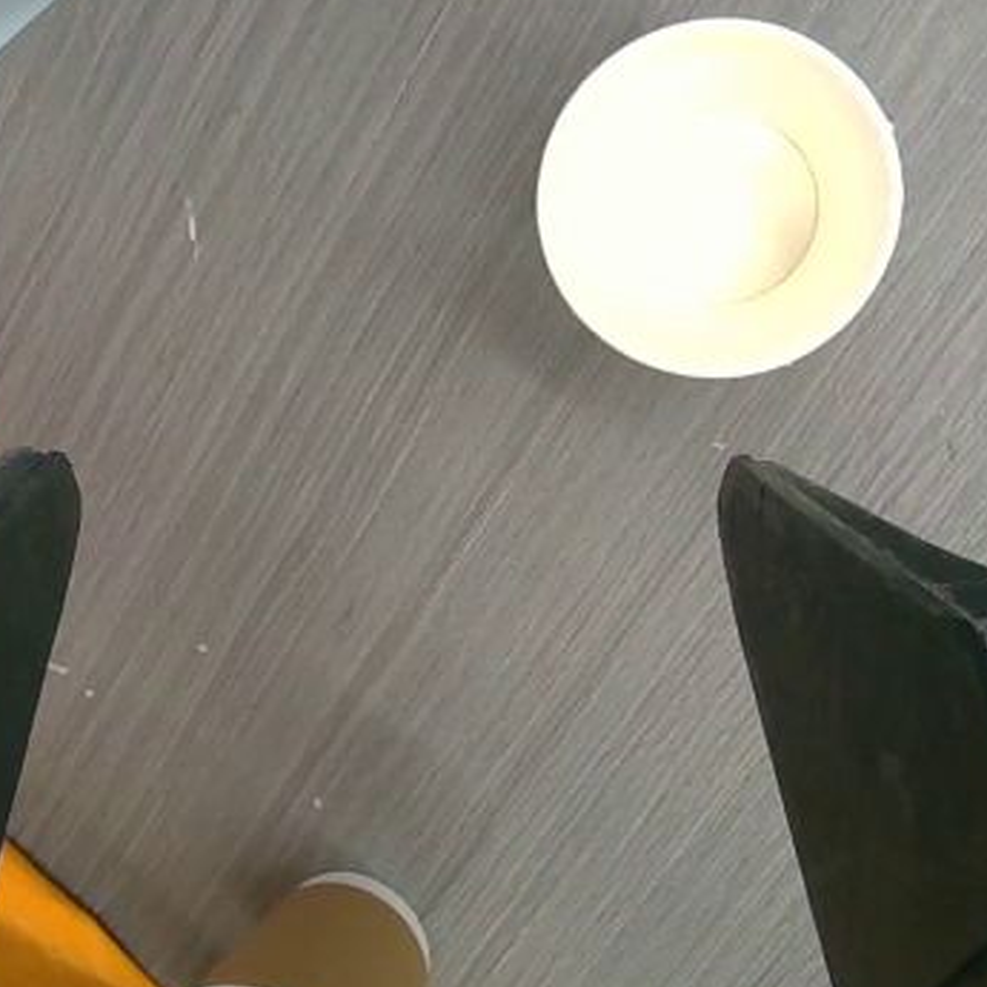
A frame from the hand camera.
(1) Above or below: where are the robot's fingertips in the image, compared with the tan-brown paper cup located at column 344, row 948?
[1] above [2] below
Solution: [1]
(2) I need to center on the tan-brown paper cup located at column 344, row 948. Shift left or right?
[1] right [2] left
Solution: [2]
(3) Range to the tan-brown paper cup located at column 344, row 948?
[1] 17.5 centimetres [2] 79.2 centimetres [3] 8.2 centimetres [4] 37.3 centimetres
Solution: [4]
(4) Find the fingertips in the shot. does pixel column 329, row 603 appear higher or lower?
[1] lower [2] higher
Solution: [1]
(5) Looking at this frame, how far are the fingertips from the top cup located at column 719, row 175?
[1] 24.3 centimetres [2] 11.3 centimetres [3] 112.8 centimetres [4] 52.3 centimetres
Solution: [1]
